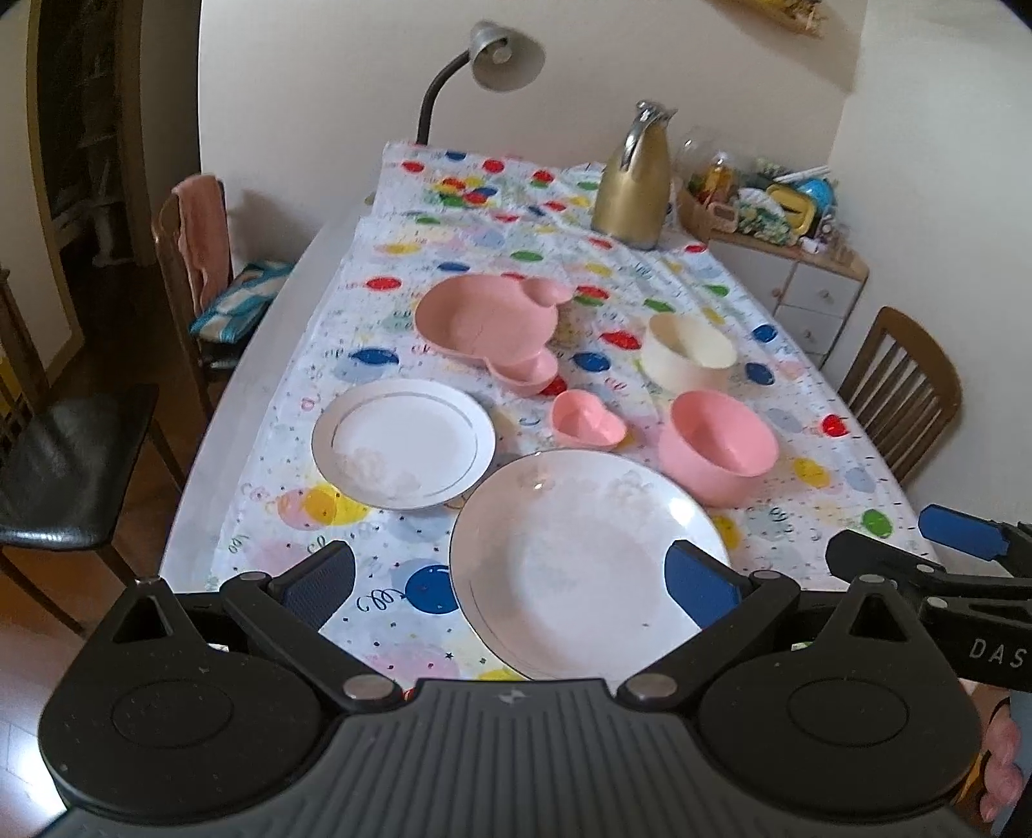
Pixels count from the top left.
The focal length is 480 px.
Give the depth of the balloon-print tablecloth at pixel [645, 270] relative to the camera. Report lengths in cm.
~77.6 centimetres
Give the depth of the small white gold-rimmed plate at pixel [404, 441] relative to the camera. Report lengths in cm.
~41.4 centimetres
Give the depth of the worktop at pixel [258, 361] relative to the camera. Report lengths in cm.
~47.4 centimetres
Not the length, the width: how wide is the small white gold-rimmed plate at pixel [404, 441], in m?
~0.157 metres
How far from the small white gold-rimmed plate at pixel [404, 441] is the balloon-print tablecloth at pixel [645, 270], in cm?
~56.3 centimetres
